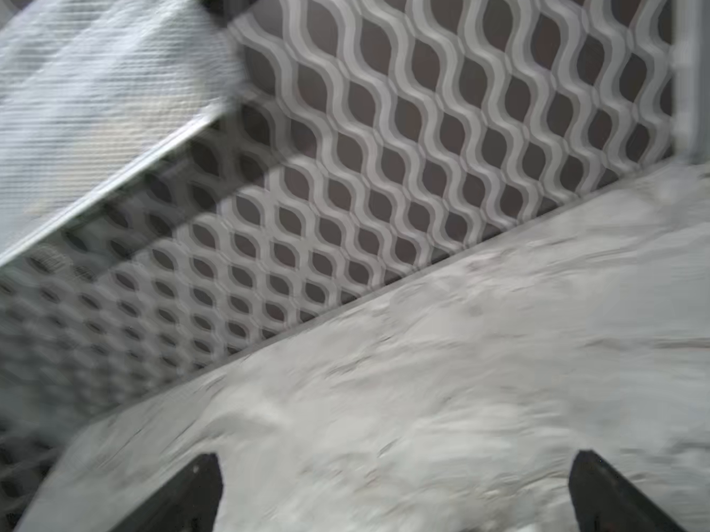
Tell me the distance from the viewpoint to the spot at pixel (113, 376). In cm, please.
Depth: 73.6 centimeters.
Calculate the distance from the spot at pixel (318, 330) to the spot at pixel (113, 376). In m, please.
I get 0.445 meters.
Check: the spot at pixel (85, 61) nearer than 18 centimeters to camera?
No
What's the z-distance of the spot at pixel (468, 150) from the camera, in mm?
443 millimeters.
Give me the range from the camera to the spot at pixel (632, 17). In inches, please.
13.7 inches, roughly.
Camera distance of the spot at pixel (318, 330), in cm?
Estimated at 56.5 centimeters.
